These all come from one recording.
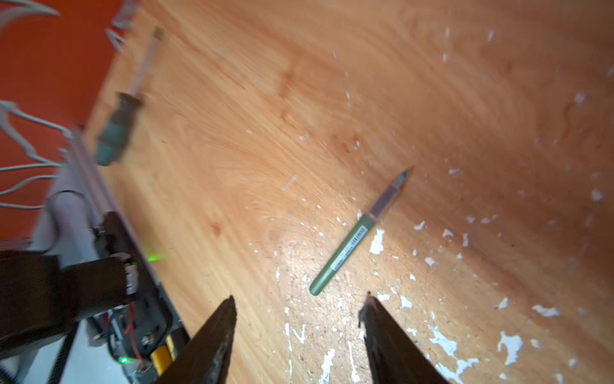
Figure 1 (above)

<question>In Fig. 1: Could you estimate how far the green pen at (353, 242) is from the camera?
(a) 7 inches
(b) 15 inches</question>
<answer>(a) 7 inches</answer>
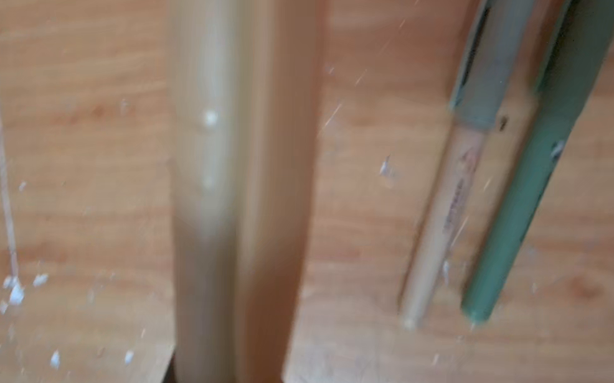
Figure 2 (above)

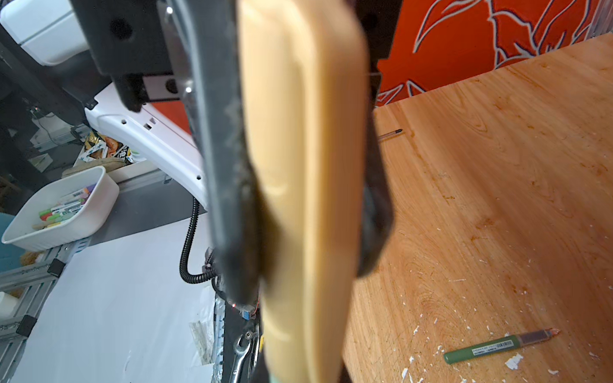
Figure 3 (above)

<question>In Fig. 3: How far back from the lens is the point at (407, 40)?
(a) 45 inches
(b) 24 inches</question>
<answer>(b) 24 inches</answer>
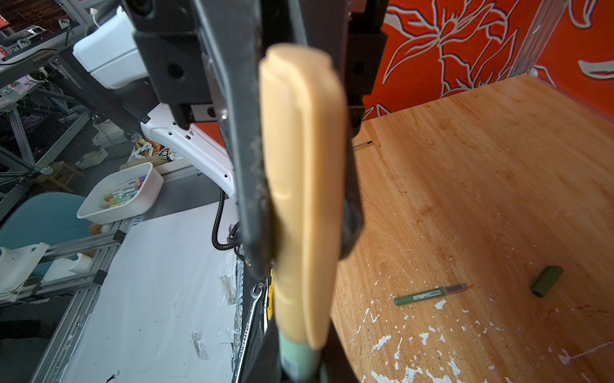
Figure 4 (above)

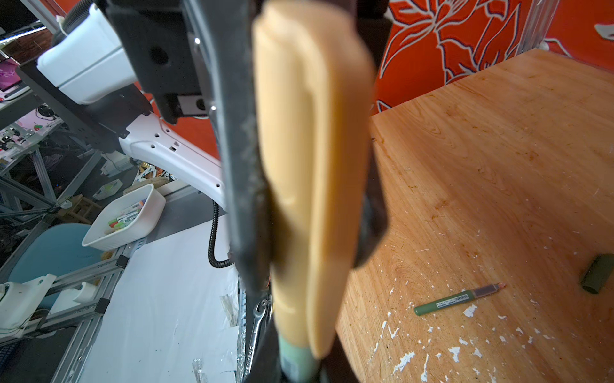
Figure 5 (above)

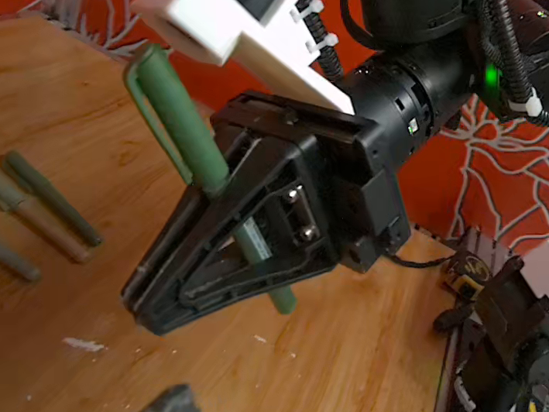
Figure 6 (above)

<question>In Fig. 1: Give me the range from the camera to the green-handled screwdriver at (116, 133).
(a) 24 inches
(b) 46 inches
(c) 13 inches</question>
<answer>(c) 13 inches</answer>
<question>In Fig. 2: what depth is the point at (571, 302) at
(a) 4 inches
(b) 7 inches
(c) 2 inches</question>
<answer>(b) 7 inches</answer>
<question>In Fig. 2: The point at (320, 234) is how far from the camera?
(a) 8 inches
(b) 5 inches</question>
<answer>(a) 8 inches</answer>
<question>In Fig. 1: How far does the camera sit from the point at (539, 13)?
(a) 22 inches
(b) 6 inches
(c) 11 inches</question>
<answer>(b) 6 inches</answer>
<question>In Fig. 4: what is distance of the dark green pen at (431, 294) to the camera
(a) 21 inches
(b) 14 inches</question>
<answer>(b) 14 inches</answer>
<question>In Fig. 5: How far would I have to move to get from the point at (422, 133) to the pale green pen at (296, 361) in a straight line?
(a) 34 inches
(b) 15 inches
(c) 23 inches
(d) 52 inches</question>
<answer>(c) 23 inches</answer>
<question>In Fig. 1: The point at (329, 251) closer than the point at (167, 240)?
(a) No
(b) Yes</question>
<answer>(b) Yes</answer>
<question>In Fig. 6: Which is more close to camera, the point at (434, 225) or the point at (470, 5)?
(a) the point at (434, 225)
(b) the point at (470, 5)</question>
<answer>(b) the point at (470, 5)</answer>
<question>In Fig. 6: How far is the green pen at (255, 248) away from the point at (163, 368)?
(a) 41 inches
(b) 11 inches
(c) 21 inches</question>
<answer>(b) 11 inches</answer>
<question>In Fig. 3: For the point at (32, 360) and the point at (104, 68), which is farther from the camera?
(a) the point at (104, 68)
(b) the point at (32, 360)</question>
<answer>(b) the point at (32, 360)</answer>
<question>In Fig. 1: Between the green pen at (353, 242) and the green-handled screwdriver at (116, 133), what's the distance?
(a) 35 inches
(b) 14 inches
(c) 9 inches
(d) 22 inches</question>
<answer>(b) 14 inches</answer>
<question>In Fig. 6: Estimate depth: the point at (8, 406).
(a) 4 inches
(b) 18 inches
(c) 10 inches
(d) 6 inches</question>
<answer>(b) 18 inches</answer>
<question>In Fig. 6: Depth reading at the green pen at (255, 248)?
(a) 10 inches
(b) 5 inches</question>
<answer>(a) 10 inches</answer>
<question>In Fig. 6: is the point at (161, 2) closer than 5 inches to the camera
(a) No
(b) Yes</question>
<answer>(a) No</answer>
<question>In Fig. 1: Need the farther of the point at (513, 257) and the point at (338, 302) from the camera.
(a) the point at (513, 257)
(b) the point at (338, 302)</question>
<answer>(b) the point at (338, 302)</answer>
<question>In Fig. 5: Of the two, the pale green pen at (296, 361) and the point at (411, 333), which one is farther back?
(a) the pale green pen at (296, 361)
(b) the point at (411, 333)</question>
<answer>(b) the point at (411, 333)</answer>
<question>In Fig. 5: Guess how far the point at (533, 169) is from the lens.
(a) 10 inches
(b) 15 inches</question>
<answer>(b) 15 inches</answer>
